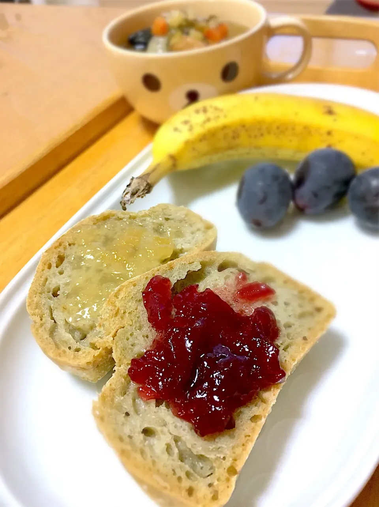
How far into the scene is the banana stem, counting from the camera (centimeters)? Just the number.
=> 30.6
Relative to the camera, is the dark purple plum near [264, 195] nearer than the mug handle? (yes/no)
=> yes
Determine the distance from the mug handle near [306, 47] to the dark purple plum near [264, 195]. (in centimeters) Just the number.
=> 15.0
